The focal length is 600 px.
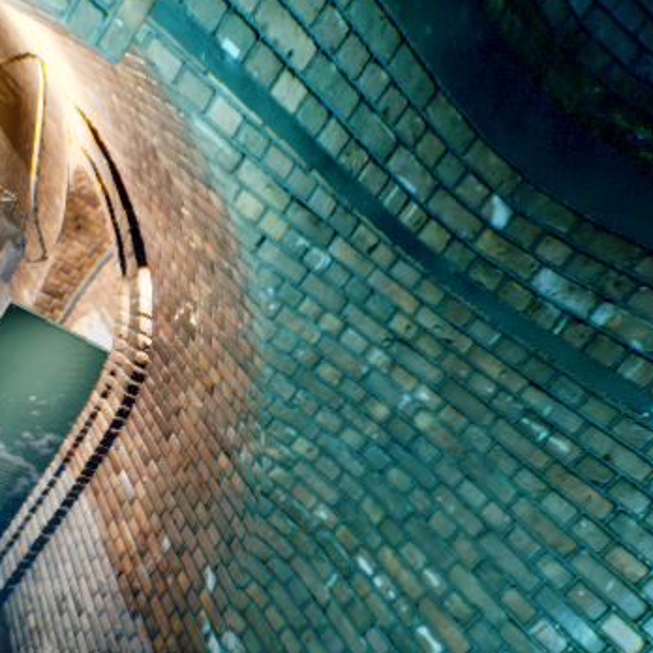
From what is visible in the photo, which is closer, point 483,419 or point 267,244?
point 267,244

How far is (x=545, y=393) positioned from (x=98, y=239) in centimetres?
447

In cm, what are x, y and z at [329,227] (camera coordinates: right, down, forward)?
(-1, -39, 255)

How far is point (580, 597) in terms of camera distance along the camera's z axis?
2206 millimetres

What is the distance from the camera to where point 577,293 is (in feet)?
8.81

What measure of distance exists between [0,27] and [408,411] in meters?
6.11

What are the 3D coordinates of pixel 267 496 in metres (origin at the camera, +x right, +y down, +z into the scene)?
(-0.30, 0.85, 2.91)

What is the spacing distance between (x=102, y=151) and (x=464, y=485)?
310 centimetres

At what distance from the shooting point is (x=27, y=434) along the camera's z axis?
15.2 ft

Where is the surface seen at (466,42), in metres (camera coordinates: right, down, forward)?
(0.49, -1.03, 2.47)

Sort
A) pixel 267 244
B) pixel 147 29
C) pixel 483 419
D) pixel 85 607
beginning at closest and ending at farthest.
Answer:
pixel 147 29
pixel 267 244
pixel 483 419
pixel 85 607

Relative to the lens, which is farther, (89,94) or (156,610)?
(89,94)

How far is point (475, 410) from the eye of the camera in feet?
8.90

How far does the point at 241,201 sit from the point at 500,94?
1148mm

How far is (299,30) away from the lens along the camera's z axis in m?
2.10

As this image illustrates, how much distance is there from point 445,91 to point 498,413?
1.31 m

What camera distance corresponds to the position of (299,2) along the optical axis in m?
2.05

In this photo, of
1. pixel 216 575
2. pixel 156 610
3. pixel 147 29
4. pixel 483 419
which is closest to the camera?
pixel 147 29

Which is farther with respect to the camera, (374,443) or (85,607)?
(85,607)

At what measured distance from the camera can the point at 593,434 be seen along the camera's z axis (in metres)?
2.43

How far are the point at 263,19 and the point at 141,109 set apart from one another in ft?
2.95

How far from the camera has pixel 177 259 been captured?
344 cm

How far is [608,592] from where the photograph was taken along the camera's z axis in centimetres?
217
